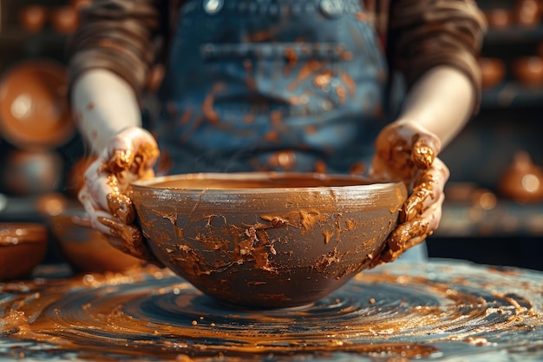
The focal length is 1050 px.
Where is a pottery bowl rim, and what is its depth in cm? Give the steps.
Pixel: (263, 179)
Edge pixels: (130, 184), (401, 181)
Size in pixels = sqrt((401 - 130)**2 + (184 - 181)**2) = 271 px
Actual size ~ 29.5 cm
Depth = focal length * actual size / size in pixels = 1050 * 29.5 / 271 = 114.3 cm
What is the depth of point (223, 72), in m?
1.41
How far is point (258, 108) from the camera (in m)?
1.40
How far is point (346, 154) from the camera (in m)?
1.43
